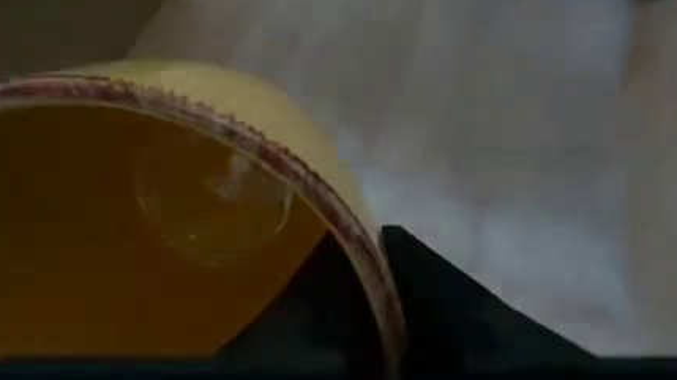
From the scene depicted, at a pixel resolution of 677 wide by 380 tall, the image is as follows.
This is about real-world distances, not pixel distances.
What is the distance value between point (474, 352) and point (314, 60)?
37.7cm

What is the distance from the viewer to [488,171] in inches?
15.13

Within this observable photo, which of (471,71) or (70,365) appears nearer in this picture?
(70,365)

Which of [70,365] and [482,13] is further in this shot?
[482,13]

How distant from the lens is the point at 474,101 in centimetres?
41.5

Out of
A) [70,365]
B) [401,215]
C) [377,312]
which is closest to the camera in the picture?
[70,365]

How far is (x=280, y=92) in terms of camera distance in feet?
1.268

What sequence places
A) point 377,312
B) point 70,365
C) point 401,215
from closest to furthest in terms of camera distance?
1. point 70,365
2. point 377,312
3. point 401,215

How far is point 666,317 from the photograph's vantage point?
1.130 feet

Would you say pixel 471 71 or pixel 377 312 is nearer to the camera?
pixel 377 312

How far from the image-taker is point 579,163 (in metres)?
0.393

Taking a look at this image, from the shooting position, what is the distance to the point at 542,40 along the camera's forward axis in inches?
17.88

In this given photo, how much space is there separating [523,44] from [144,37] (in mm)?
323

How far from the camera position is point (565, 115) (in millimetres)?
414

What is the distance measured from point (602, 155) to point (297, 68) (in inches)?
9.67

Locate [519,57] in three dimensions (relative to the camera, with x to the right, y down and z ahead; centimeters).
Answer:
(15.7, -11.5, 44.2)

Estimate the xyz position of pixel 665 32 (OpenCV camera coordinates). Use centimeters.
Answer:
(30.1, -14.6, 47.2)

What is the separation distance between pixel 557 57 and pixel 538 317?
234 mm

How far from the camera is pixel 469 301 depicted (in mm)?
73

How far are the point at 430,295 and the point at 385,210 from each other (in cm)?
28.3

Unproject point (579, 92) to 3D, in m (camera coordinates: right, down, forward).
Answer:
(0.200, -0.082, 0.427)

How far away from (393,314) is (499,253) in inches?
11.61

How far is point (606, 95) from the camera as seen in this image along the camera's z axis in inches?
16.80
